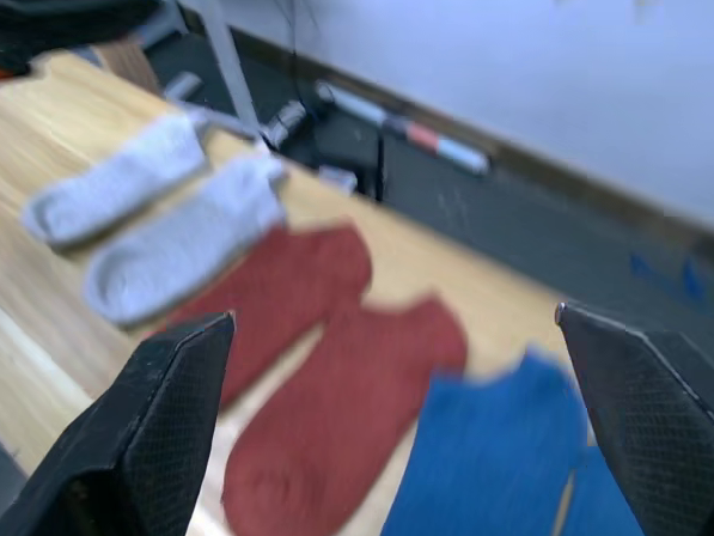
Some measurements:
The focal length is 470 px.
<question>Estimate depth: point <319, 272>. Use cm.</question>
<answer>I'd say 35.3 cm.</answer>
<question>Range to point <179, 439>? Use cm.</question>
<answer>It's 7.2 cm away.</answer>
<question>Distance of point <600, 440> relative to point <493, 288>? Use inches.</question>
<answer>About 9.8 in, straight-line.</answer>
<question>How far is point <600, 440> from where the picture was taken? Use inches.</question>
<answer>3.4 in or so.</answer>
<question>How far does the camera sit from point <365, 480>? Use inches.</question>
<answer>That's 10.4 in.</answer>
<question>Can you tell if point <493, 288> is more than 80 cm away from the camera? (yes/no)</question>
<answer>no</answer>
